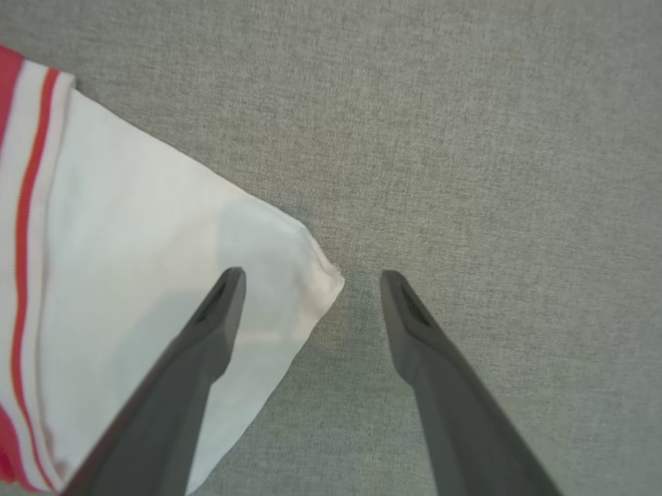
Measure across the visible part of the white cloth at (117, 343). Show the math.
Real size ≈ 13.2 cm
Edge pixels: (51, 456), (216, 174)
Size in pixels = √((216 − 51)² + (456 − 174)²) = 327 px
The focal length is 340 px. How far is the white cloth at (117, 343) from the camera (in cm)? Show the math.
Distance from the camera = focal length × real size ÷ size in pixels = 340 × 13.2 ÷ 327 = 13.7 cm
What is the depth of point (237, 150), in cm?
12.9
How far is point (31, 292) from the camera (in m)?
0.12
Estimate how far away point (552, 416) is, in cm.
15.1
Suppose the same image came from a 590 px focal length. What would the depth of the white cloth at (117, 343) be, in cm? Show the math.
Distance from the camera = focal length × real size ÷ size in pixels = 590 × 13.2 ÷ 327 = 23.8 cm
